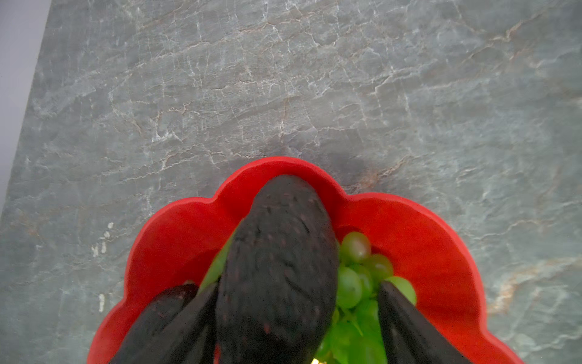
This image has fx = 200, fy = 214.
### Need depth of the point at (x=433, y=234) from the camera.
11.0 cm

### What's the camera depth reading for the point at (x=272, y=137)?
18.9 cm

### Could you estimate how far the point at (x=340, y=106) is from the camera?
18.1 cm

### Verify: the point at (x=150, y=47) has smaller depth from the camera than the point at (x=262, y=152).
nope

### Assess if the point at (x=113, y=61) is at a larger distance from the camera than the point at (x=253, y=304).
yep

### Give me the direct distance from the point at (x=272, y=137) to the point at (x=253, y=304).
14.2 cm

